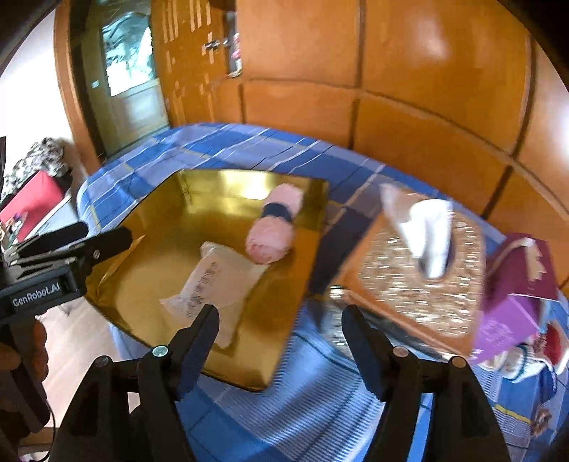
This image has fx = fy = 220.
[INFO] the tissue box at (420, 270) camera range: 129 mm.
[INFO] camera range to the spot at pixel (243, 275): 223 mm.
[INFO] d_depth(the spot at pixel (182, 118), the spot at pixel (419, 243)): 1316 mm.
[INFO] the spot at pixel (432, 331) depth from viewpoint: 102 mm.
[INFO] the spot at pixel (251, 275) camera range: 228 mm.
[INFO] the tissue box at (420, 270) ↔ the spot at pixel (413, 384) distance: 98 mm.
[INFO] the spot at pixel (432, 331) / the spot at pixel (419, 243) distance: 62 mm.
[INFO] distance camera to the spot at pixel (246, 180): 338 mm.
